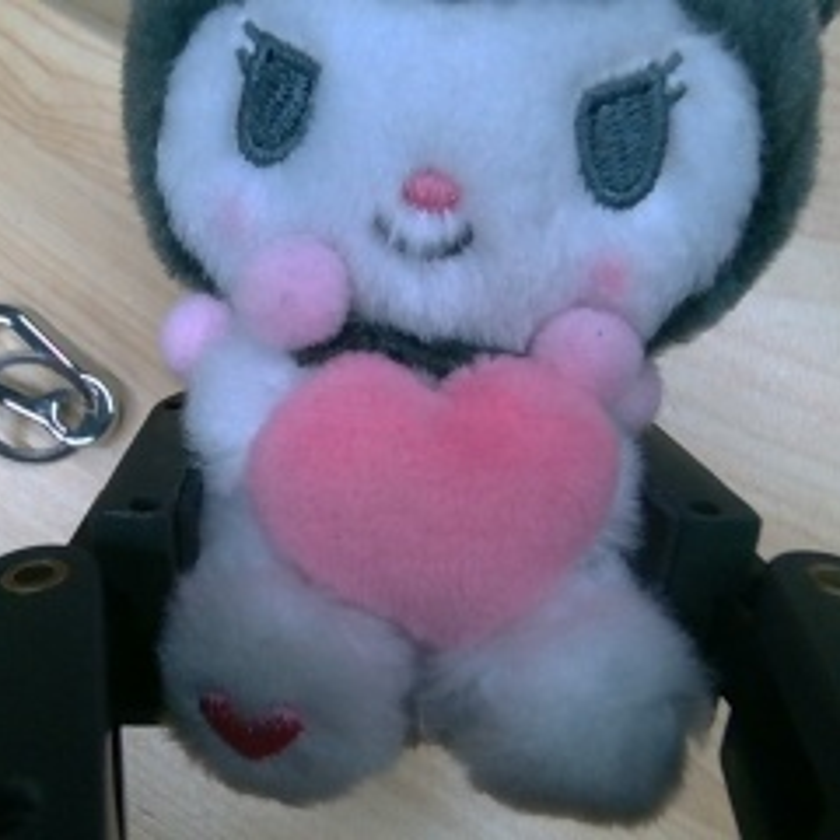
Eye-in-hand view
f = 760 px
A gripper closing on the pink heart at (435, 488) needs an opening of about 0.032 m.
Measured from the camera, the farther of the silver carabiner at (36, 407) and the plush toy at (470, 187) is the silver carabiner.
